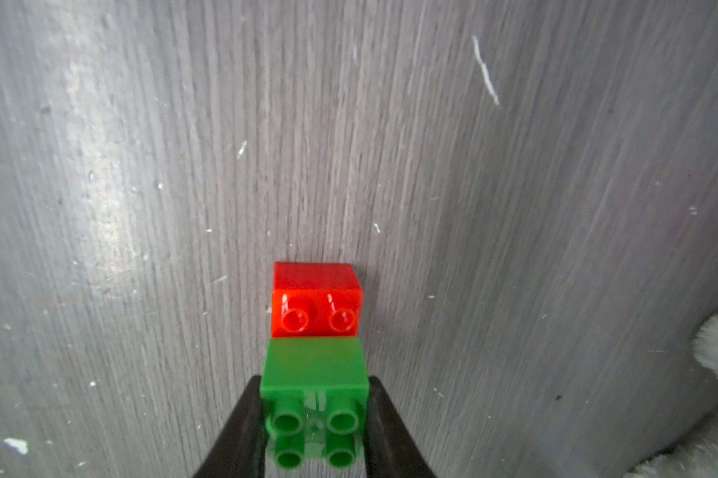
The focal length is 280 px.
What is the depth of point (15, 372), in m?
0.11
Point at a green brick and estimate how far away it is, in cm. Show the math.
Pixel: (315, 383)
Edges: (263, 403), (367, 402)
Size in the image = sqrt((367 - 263)^2 + (403 - 402)^2) = 104 px
True size: about 2.9 cm
Distance from the camera = focal length * true size / size in the image = 280 * 2.9 / 104 = 7.8 cm
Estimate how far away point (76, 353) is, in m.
0.11
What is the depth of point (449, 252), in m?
0.12
